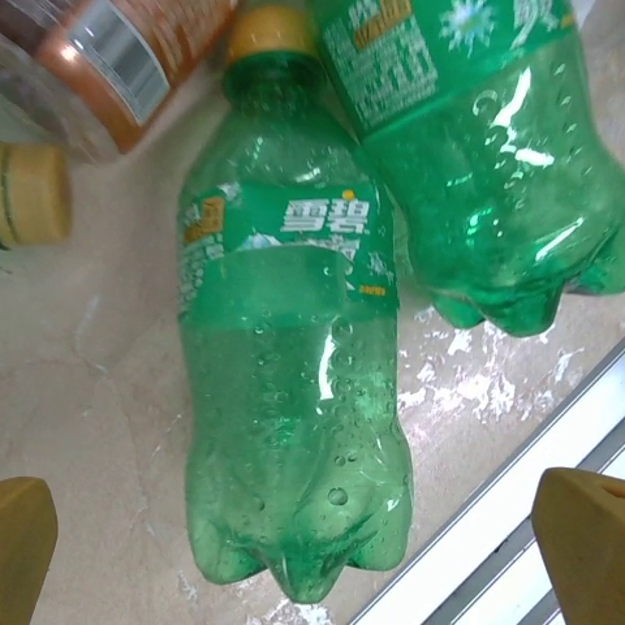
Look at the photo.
- Camera's view: is rightward or leftward the way to push the brown bottle @ x=121, y=52 so it ends up touching the green bottle @ x=291, y=391?
- Rightward.
- If a pointer landed on the green bottle @ x=291, y=391 when it was meant for the brown bottle @ x=121, y=52, which direction would correct it, right or left?
- Left.
- In a top-to-bottom list of what's in the photo, would the green bottle @ x=291, y=391 be placed after the brown bottle @ x=121, y=52?
- Yes.
